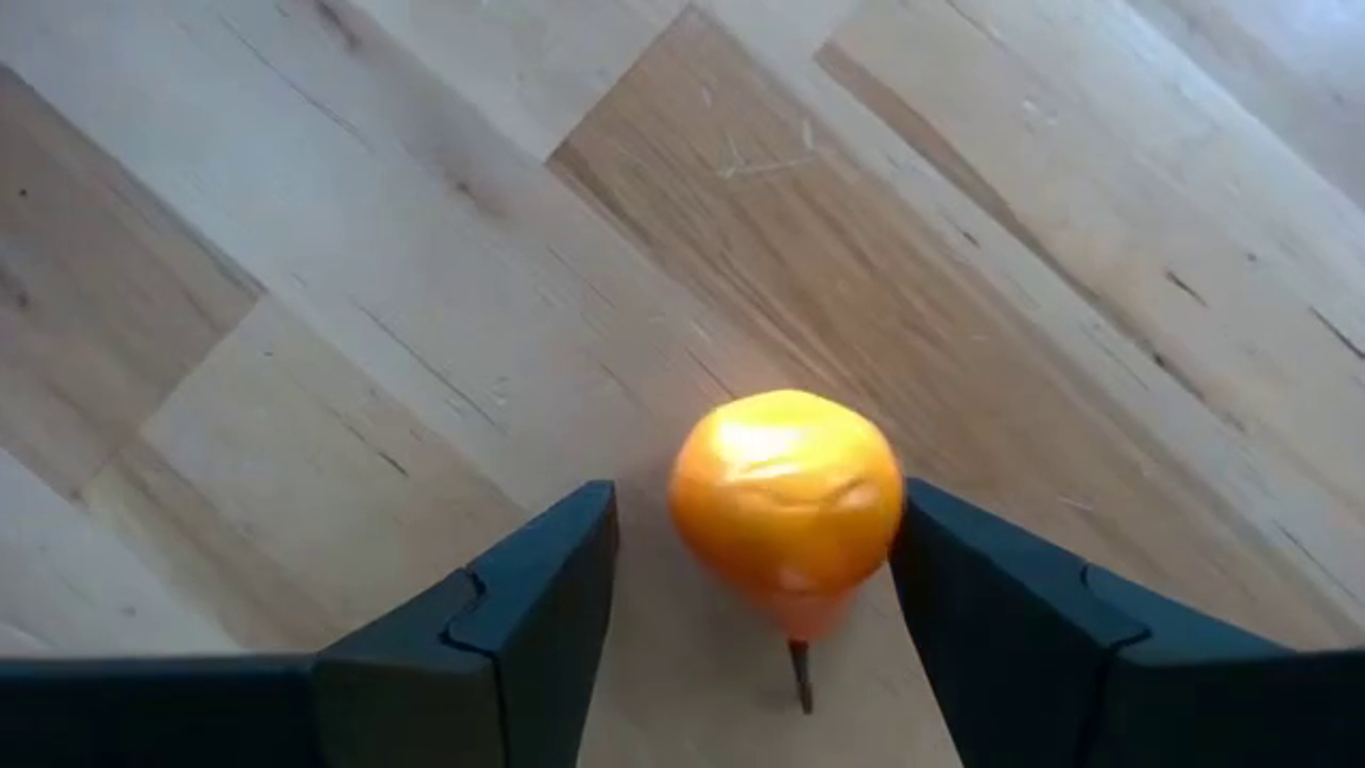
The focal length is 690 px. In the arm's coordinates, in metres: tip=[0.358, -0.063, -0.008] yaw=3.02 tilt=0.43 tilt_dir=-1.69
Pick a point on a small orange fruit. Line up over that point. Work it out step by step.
Small orange fruit: pixel (788, 496)
Where the gripper would land: (762, 499)
Gap right in the image ~ 0.001 m
Gap up in the image ~ 0.003 m
Image right, in the arm's axes = (cos(yaw), sin(yaw)) = (cos(3.02), sin(3.02)) = (-0.993, 0.121)
Image up, in the arm's axes = (-sin(yaw), cos(yaw)) = (-0.121, -0.993)
Move = gap right * image right + gap up * image up = 0.001 * (-0.993, 0.121) + 0.003 * (-0.121, -0.993) = (-0.001, -0.003) m
Goal = tip + move = (0.358, -0.063) + (-0.001, -0.003) = (0.357, -0.066) m
Distance to move = sqrt((-0.001)**2 + (-0.003)**2) = 0.003 m
Lined up to begin with (within 0.02 m)? 0.003 < 0.02, so yes
